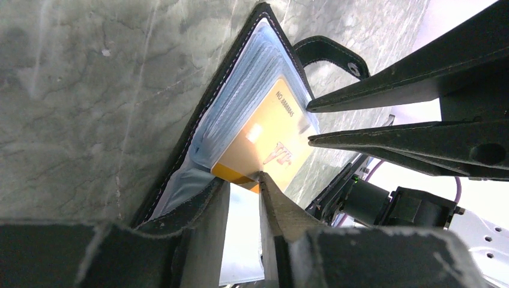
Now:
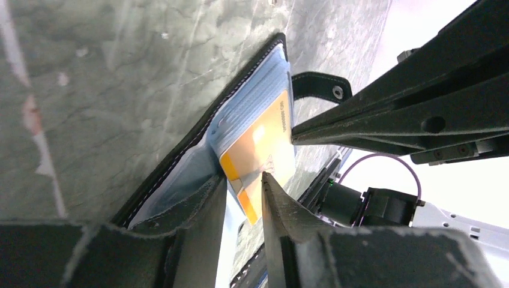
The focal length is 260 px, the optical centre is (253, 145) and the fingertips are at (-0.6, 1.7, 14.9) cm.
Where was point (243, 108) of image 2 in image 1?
[227, 115]
